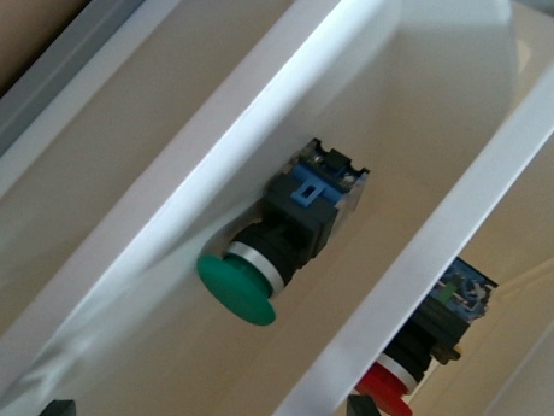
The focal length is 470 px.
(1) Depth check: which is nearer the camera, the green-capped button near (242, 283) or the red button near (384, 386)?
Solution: the green-capped button
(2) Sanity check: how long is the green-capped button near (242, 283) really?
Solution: 40 millimeters
